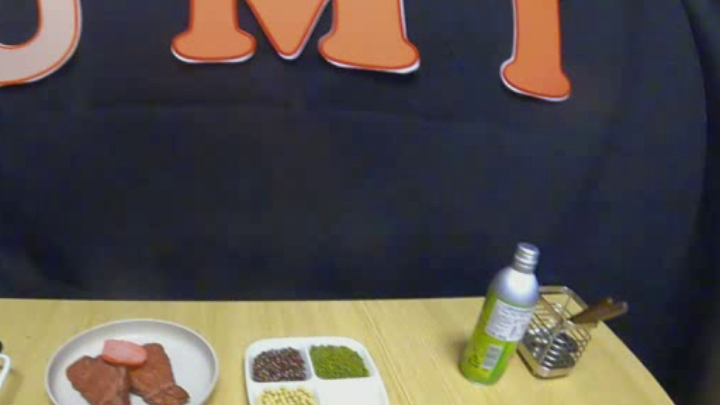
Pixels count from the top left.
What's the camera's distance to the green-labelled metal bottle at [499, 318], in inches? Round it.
Seen from the camera, the green-labelled metal bottle at [499, 318] lies at a depth of 21 inches.
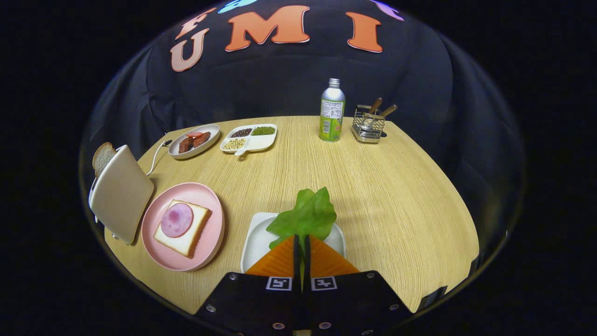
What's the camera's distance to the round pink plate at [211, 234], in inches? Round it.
Seen from the camera, the round pink plate at [211, 234] lies at a depth of 8 inches.
